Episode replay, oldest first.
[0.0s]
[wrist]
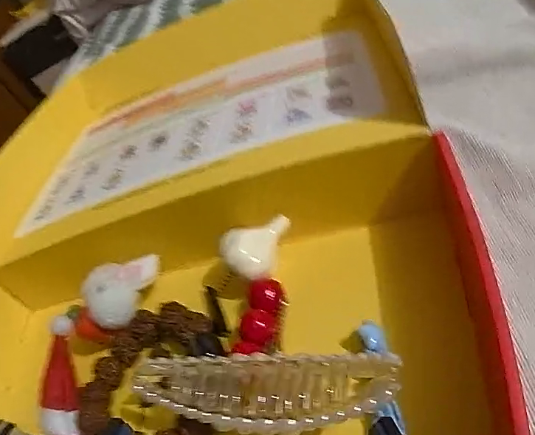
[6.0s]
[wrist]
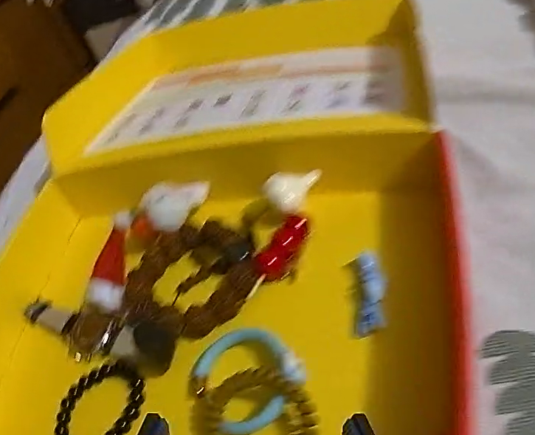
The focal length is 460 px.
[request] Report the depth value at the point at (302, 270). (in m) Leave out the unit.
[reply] 0.292
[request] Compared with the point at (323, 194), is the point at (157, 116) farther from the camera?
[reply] yes
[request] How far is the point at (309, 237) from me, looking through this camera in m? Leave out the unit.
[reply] 0.311
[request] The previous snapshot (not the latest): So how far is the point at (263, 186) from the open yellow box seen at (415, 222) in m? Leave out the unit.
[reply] 0.085
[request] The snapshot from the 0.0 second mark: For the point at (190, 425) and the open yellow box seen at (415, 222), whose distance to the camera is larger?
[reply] open yellow box seen at (415, 222)
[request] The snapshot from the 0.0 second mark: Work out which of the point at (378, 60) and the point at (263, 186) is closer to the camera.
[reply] point at (263, 186)
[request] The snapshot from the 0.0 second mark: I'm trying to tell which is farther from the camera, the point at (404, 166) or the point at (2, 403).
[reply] point at (2, 403)
